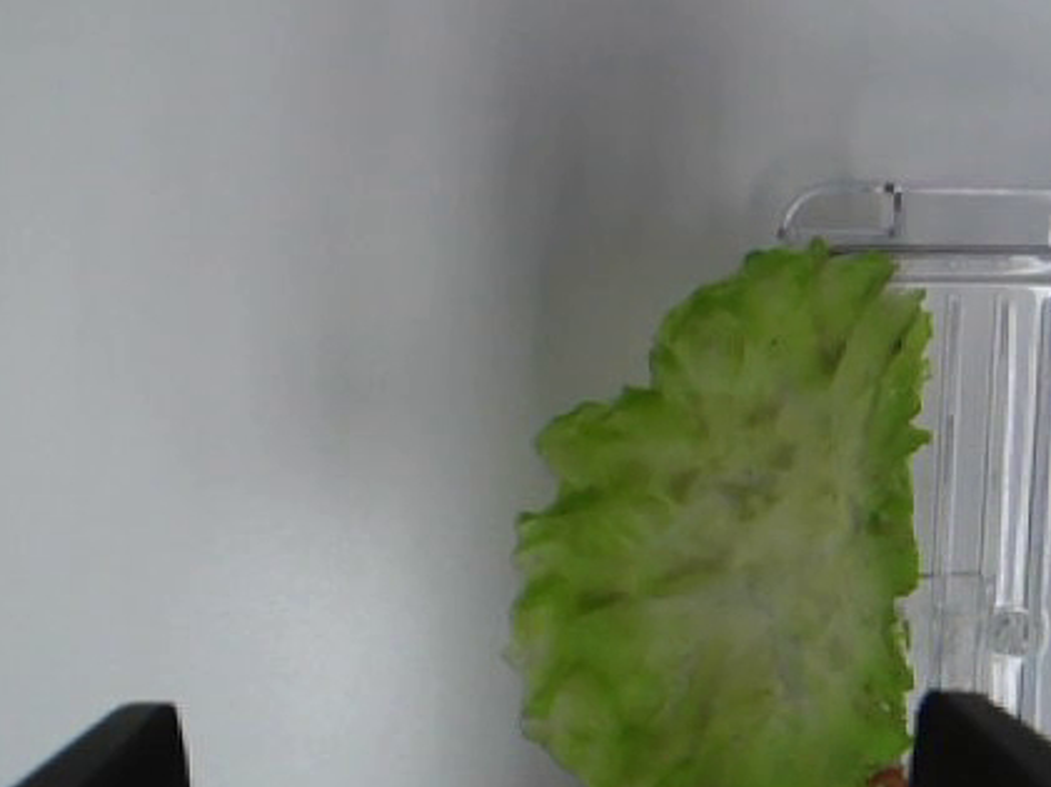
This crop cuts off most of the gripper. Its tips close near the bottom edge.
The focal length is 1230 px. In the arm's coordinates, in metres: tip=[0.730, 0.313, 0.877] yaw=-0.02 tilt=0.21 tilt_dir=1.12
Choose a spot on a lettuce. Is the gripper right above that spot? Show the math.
Lettuce: pixel (717, 565)
Spot straight below the gripper: (470, 485)
Error right in the picture ≈ 0.039 m
Error up in the picture ≈ -0.001 m
Picture right, in the arm's axes = (cos(yaw), sin(yaw)) = (cos(-0.02), sin(-0.02)) = (1.000, -0.020)
Picture up, in the arm's axes = (-sin(yaw), cos(yaw)) = (0.020, 1.000)
Move = error right * picture right + error up * picture up = 0.039 * (1.000, -0.020) + (-0.001) * (0.020, 1.000) = (0.039, -0.002) m
Goal = tip + move = (0.730, 0.313) + (0.039, -0.002) = (0.769, 0.311) m
Distance to move = sqrt(0.039^2 + (-0.002)^2) = 0.039 m
Lined up (within 0.02 m)? 0.039 >= 0.02, so no
